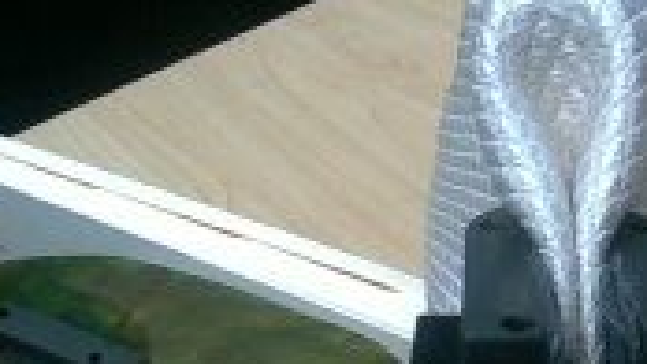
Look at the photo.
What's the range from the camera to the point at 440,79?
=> 0.515 meters
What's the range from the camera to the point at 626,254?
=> 0.086 meters
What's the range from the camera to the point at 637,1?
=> 0.104 meters
